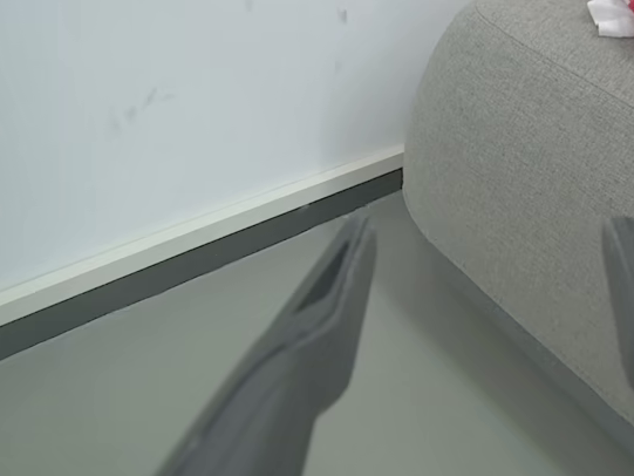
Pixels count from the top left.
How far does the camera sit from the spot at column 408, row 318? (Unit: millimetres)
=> 598 mm
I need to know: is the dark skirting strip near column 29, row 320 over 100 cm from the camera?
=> nope
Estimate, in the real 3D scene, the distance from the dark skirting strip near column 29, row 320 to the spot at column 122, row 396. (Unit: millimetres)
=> 103 mm
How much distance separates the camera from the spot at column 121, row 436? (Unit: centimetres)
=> 52.0 cm
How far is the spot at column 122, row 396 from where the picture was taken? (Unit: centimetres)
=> 54.6 cm
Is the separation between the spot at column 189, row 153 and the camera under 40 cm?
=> nope
